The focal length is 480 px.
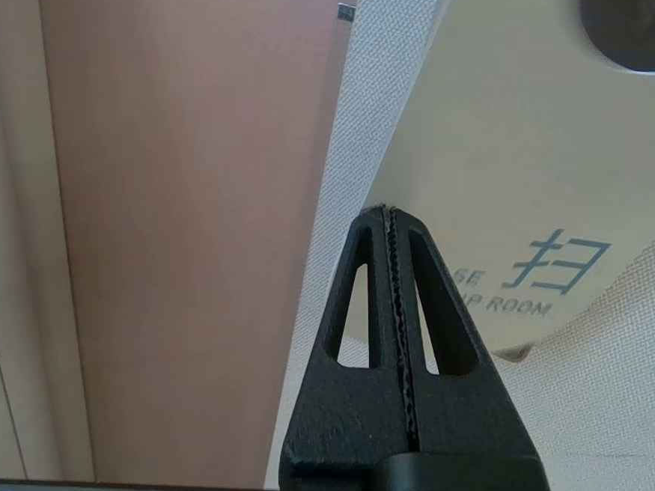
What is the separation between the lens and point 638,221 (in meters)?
0.150

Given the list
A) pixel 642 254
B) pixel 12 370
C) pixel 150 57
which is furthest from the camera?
pixel 12 370

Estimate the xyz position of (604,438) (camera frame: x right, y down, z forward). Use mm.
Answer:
(114, 80, 196)

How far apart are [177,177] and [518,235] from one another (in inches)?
12.09

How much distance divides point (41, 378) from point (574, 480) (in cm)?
53.1

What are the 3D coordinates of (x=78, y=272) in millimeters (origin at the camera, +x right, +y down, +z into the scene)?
(-271, 29, 529)

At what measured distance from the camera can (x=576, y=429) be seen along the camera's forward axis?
0.200 metres

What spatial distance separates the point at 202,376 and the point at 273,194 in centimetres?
22.8

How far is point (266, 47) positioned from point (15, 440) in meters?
0.484

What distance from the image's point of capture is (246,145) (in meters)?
0.345

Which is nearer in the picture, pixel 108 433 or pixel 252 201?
pixel 252 201

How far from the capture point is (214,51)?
0.329 meters

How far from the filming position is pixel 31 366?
50.5 centimetres

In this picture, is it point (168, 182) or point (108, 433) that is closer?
point (168, 182)

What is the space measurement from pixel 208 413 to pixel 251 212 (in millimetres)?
247

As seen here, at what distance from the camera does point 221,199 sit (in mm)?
377

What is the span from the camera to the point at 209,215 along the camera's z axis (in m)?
0.391

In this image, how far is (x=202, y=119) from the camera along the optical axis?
0.357 metres

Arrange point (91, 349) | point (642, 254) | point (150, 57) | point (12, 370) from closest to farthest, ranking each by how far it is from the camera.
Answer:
point (642, 254) < point (150, 57) < point (12, 370) < point (91, 349)

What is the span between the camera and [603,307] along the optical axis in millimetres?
176

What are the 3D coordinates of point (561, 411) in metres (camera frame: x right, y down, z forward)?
(0.098, 0.070, 0.200)
